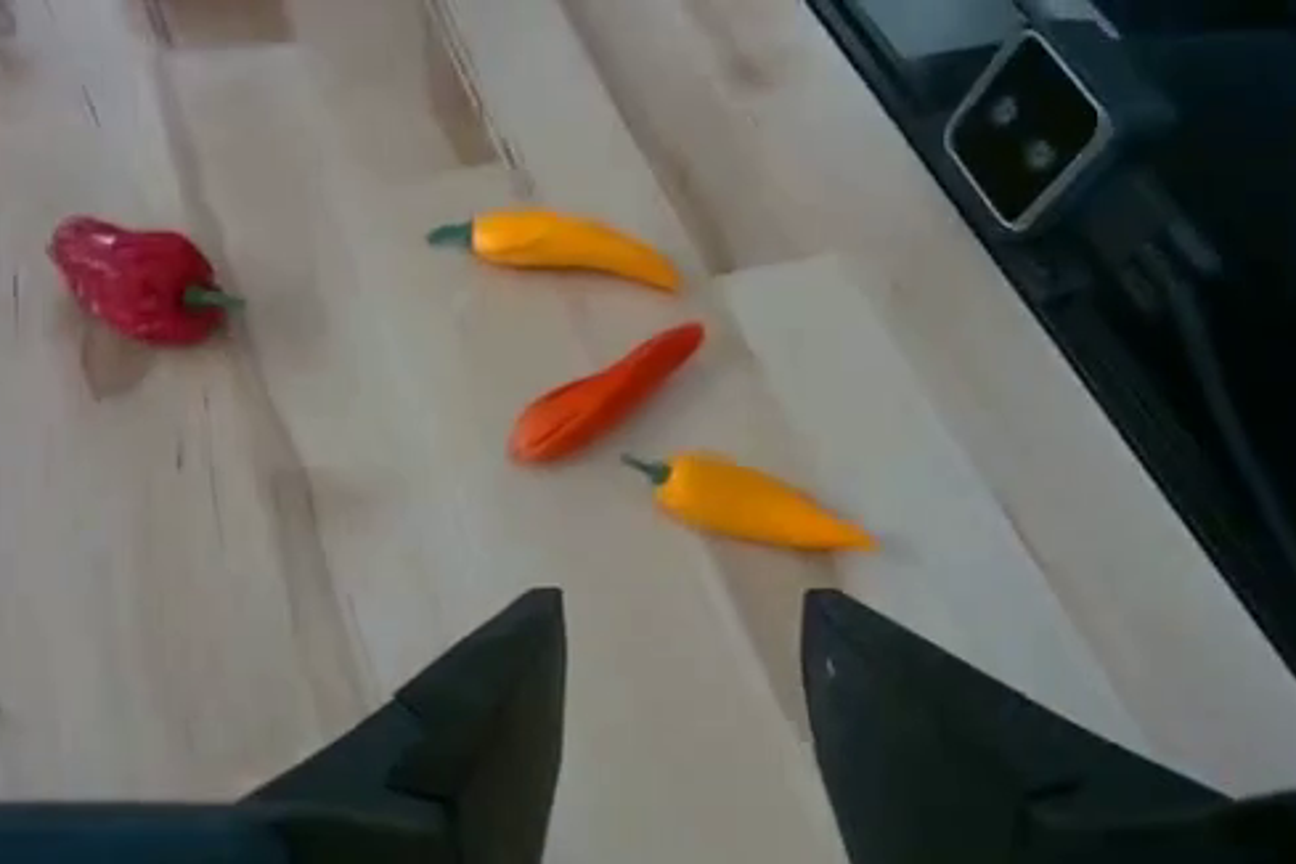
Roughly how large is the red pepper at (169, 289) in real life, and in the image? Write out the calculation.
True size ≈ 4.0 cm
Endpoints: (58, 269), (235, 302)
Apparent size = √((235 − 58)² + (302 − 269)²) = 180 px
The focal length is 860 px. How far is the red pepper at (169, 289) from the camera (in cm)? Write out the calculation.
Distance = focal length × true size ÷ apparent size = 860 × 4.0 ÷ 180 = 19.1 cm
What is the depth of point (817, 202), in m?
0.267
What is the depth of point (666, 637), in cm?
19.5
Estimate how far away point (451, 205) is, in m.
0.242
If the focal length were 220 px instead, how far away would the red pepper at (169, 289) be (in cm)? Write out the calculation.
Distance = focal length × true size ÷ apparent size = 220 × 4.0 ÷ 180 = 4.9 cm
